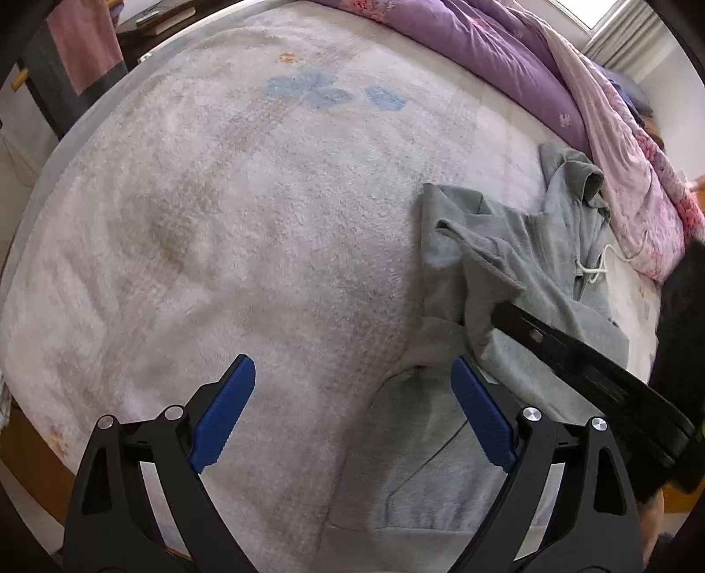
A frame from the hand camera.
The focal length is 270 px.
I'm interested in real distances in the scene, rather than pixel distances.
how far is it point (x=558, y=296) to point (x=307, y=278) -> Approx. 29.1 centimetres.
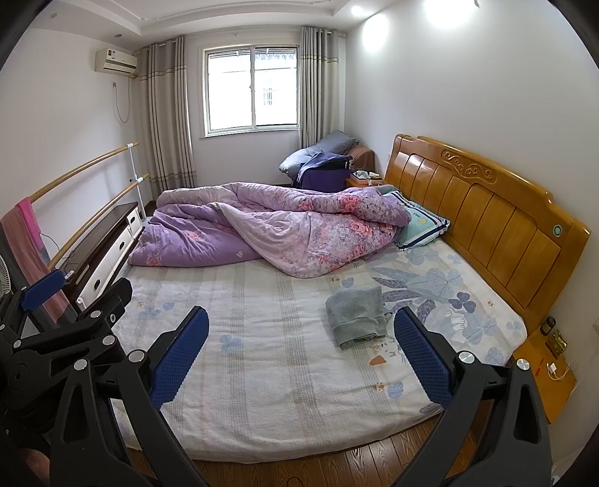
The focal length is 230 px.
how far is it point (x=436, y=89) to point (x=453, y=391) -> Approx. 200.1 centimetres.
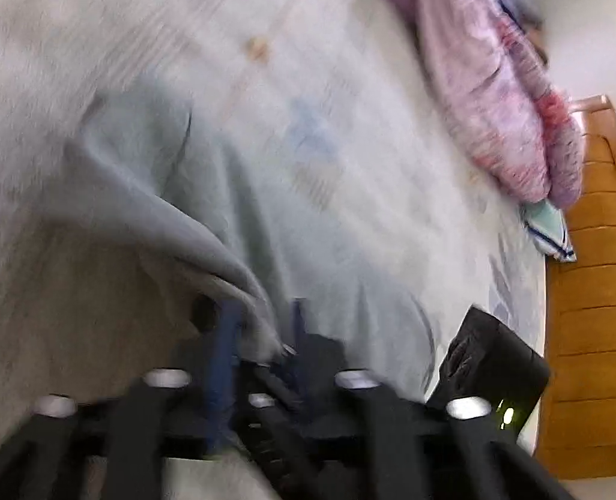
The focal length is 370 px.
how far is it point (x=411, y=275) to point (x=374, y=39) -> Approx. 40.3 centimetres.
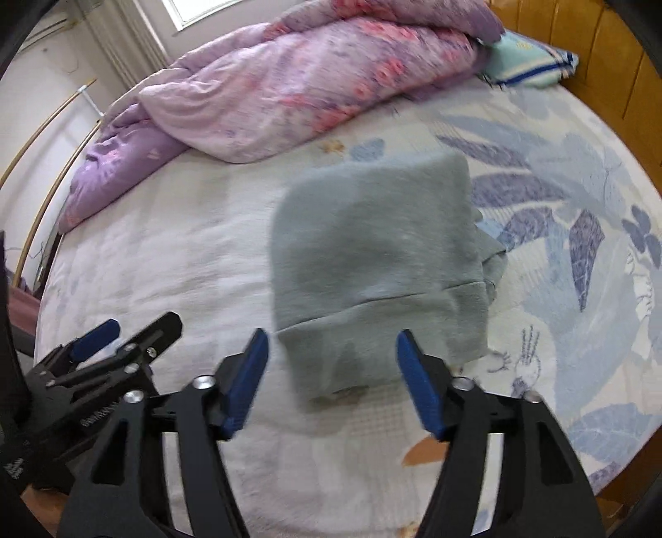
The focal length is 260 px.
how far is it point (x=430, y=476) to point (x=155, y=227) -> Approx. 60.6 centimetres.
